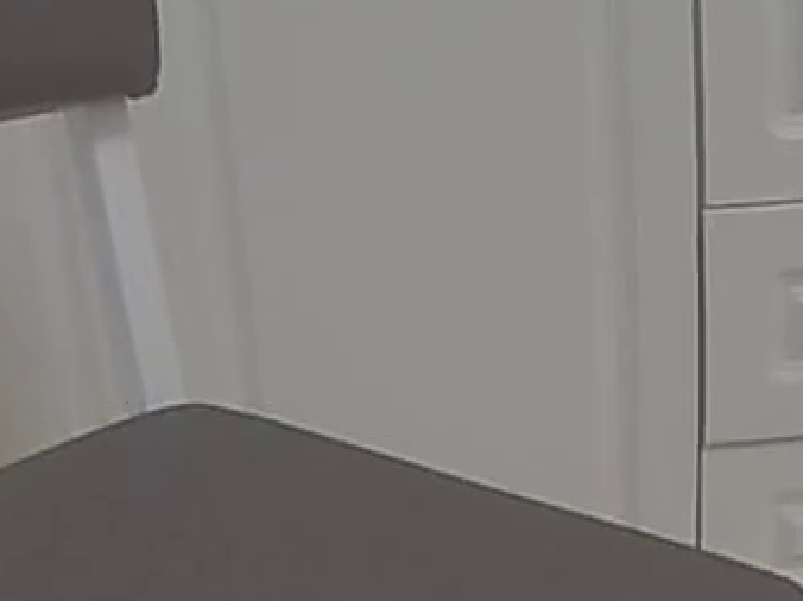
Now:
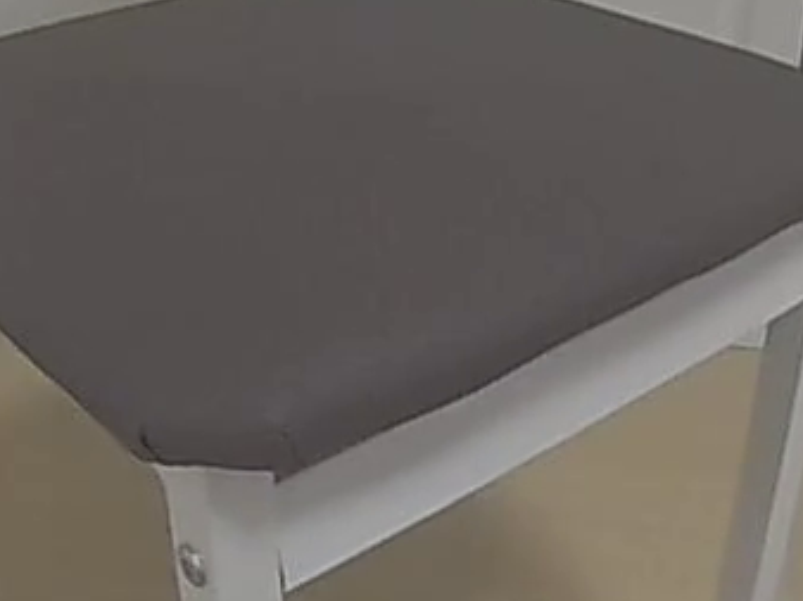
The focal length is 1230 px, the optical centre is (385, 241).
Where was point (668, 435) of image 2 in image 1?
out of view
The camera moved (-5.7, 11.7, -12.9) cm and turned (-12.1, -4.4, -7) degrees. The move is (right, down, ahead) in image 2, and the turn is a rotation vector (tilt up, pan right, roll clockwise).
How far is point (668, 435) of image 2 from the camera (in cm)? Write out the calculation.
Match in image 1: out of view, so can't triangulate
Depth by eye ≈ 104.5 cm
